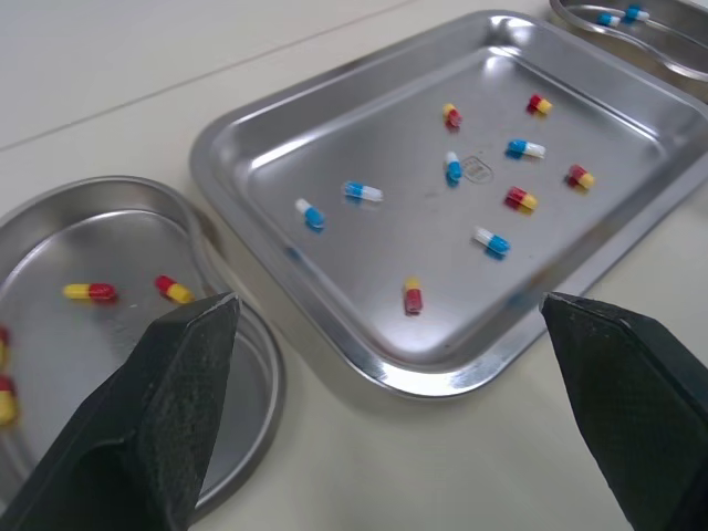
Which is closer to where the photo was taken from, pixel column 247, row 142 or pixel column 392, row 110?

pixel column 247, row 142

I want to know how far the tray @ column 332, row 144 is from the camera. I need it in inches. Just the number. (Use 'can't see it' if it's out of view.)

11.2

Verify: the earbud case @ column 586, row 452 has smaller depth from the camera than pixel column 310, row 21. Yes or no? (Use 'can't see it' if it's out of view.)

can't see it

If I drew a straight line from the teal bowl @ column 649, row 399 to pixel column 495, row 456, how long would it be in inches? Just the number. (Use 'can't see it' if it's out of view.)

can't see it

